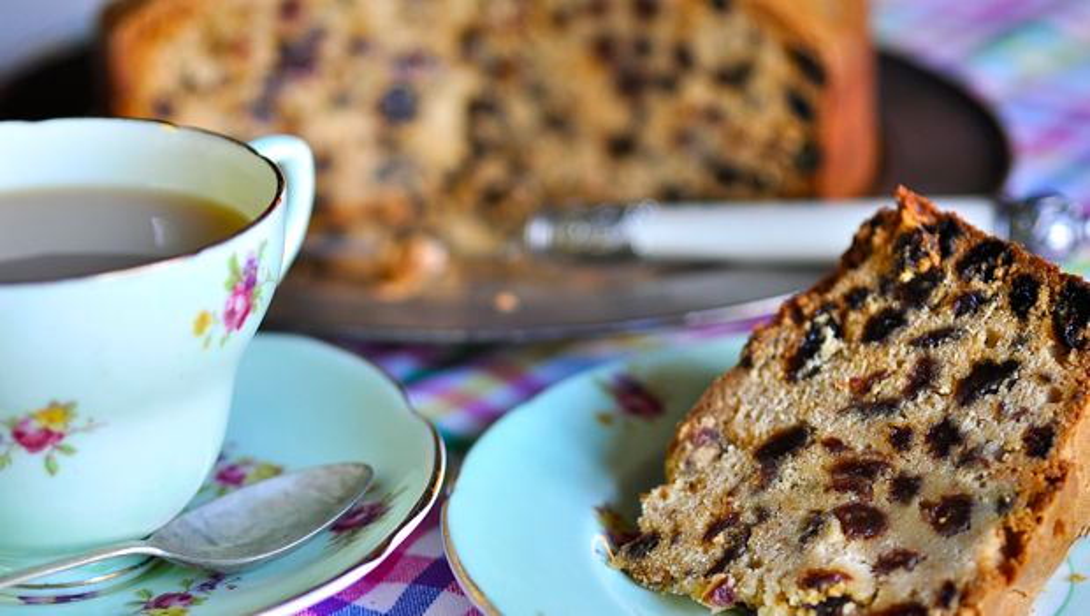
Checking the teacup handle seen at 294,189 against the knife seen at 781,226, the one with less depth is the teacup handle.
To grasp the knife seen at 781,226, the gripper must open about 0.017 m.
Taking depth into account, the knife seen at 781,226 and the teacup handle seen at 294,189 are 0.185 m apart.
